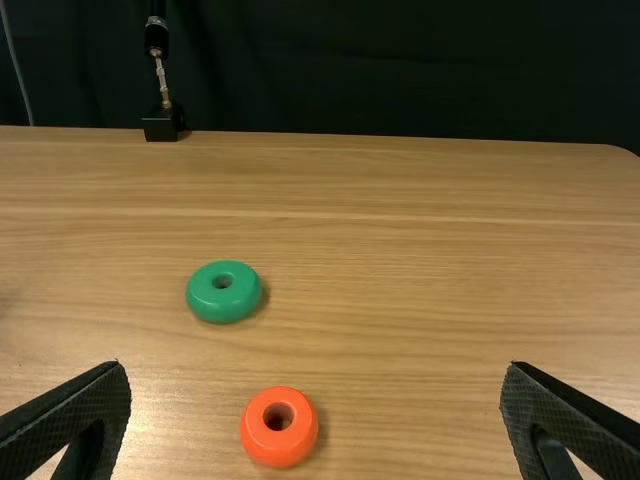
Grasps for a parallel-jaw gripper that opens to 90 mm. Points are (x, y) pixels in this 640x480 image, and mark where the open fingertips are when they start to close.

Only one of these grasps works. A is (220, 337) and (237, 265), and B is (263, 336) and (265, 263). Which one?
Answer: A

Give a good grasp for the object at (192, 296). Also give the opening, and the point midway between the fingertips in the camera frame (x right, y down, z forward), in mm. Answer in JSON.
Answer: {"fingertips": [[173, 307], [274, 288]], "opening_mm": 79, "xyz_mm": [-70, 44, 309]}

